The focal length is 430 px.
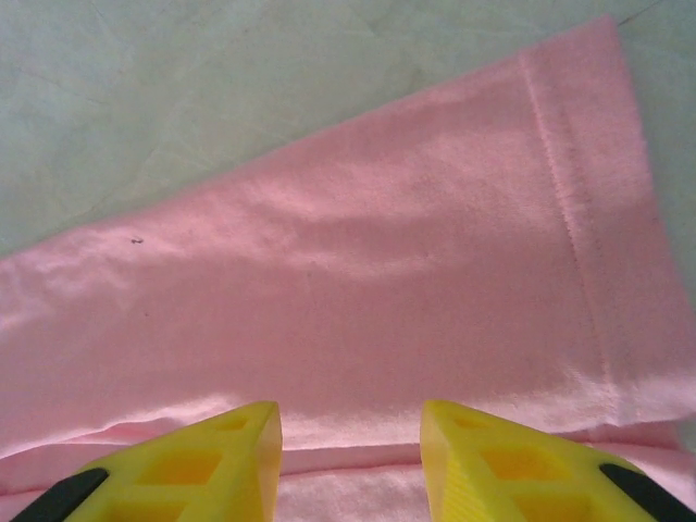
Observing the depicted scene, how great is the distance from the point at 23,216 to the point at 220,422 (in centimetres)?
19.8

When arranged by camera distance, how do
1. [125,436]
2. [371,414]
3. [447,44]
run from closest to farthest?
[447,44] < [371,414] < [125,436]

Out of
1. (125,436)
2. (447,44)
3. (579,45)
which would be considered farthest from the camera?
(125,436)

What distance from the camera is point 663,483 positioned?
0.123 meters

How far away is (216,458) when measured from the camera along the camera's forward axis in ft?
0.226

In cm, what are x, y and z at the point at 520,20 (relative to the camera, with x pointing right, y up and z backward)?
(5.2, 7.1, -12.4)

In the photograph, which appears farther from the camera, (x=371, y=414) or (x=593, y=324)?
(x=371, y=414)

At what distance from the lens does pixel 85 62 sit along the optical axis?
0.185 metres

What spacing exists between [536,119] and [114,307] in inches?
7.36

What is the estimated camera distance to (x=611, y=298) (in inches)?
4.75

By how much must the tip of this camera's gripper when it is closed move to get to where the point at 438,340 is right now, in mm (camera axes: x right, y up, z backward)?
(30, 9, -47)

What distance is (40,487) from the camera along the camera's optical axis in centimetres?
22.6

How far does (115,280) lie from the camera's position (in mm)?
194

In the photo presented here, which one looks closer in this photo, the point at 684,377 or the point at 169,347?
the point at 684,377

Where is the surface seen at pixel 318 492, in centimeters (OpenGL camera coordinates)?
(-1.0, -9.1, -16.8)

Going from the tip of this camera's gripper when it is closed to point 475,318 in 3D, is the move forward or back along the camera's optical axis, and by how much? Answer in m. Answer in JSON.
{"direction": "forward", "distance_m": 0.041}

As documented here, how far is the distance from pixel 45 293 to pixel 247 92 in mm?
148

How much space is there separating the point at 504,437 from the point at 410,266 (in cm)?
7.3

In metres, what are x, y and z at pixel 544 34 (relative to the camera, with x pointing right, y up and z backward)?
(0.058, 0.066, -0.122)

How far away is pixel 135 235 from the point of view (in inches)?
7.32

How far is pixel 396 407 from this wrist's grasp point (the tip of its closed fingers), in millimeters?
62

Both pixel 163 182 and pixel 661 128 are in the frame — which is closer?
pixel 661 128

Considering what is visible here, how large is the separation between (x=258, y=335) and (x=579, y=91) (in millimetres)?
131

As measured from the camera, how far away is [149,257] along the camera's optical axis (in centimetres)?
18.5

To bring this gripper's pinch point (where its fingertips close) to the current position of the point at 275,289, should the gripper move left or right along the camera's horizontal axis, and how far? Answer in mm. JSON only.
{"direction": "left", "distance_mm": 26}

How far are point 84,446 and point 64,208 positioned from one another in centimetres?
11.9

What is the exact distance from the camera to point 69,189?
19.8 centimetres
